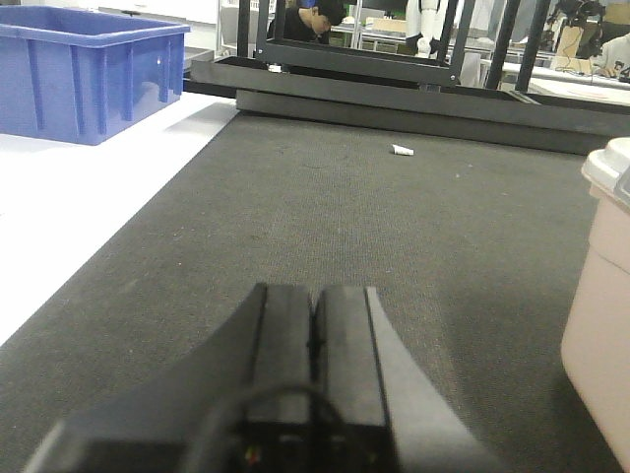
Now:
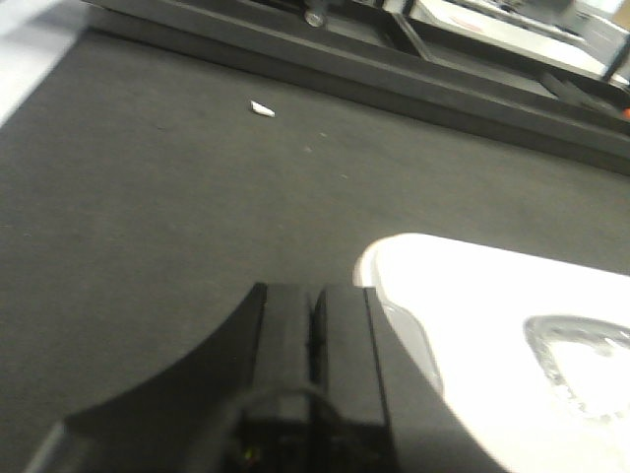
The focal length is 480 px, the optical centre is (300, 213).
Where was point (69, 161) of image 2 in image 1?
[237, 189]
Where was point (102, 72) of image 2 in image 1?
[254, 136]
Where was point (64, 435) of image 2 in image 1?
on the gripper
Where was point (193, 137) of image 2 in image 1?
[342, 172]
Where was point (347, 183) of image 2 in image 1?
[510, 199]
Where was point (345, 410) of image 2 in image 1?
on the gripper
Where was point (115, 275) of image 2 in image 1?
[293, 263]
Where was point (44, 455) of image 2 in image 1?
on the gripper
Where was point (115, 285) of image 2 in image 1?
[295, 270]
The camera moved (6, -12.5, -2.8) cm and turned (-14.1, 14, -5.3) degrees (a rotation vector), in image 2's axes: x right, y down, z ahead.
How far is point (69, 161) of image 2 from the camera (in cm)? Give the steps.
In image 1: (237, 189)
Lens distortion: small
With the camera's turn undone = (237, 189) rotated by (14.1, -14, 5.3) degrees = (113, 48)
Shift in y = 48 − 161 = -113 px
Pixels from centre = 48 − 213 = -165 px
Depth = (focal length × move down − pixels from centre × move ahead) ÷ shift = (480 × (-12.5) − (-165) × (-2.8)) ÷ (-113) = (-6000 − 462) ÷ (-113) = -6462 ÷ (-113) = 57.2 cm
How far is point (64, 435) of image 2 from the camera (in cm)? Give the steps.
In image 1: it moves with the camera, so can't triangulate
Depth by eye ≈ 5.9 cm
